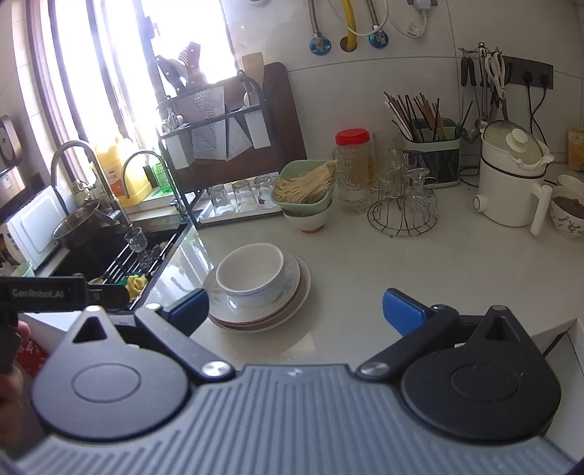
### Along the viewing direction, how far away is the plates near [296, 303]?
a. 74.1 cm
b. 40.6 cm
b. 40.6 cm

### how far is the bowl near [252, 272] from the plates near [296, 303] in real life
a. 8.1 cm
b. 11.7 cm
c. 17.0 cm
b. 11.7 cm

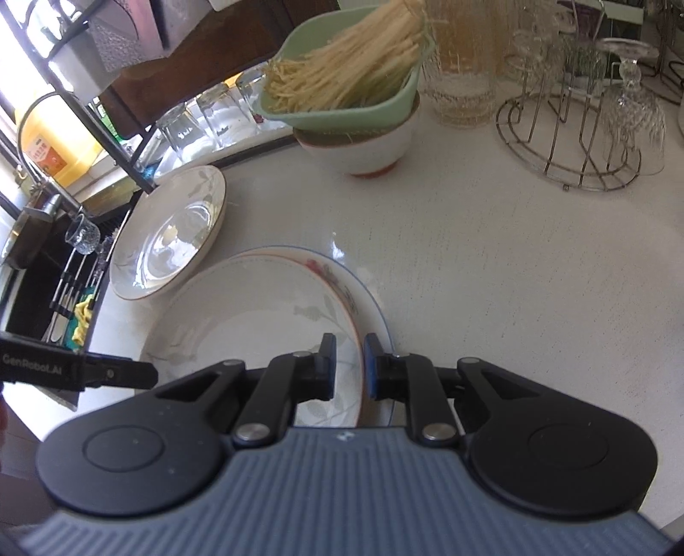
### Along the viewing direction, how far away is the bottom plate near [376, 308]?
a. 8.6 cm
b. 17.1 cm
c. 4.3 cm
b. 17.1 cm

### how far is the surface at [183, 397] from the bottom plate near [376, 308] in real life
a. 16.9 cm
b. 11.9 cm
b. 11.9 cm

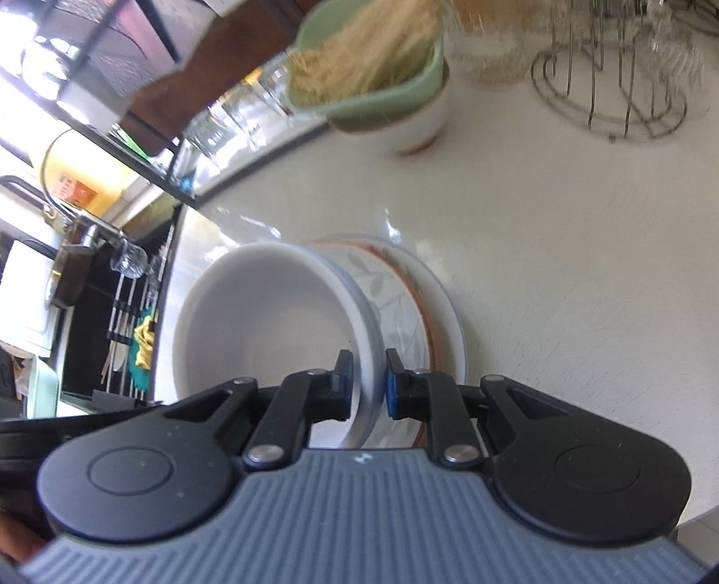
### Along the viewing direction, how far away is the sink near [104, 287]?
a. 79.2 cm
b. 130.5 cm
c. 215.1 cm
d. 354.5 cm
a. 79.2 cm

### how far is the surface at [487, 342] from the sink near [104, 287] in real life
a. 106.5 cm
b. 204.2 cm
a. 106.5 cm

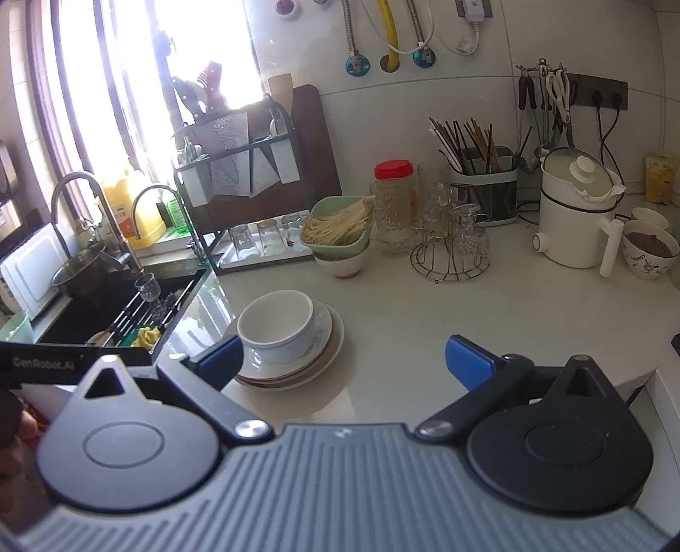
### Along the viewing direction, how far away is the white bowl near [276, 327]?
a. 99.9 cm
b. 49.1 cm
c. 203.0 cm
b. 49.1 cm

### how far is the white bowl near [276, 327] from the white pot near [574, 212] in real life
a. 55.9 cm
b. 114.1 cm
a. 55.9 cm

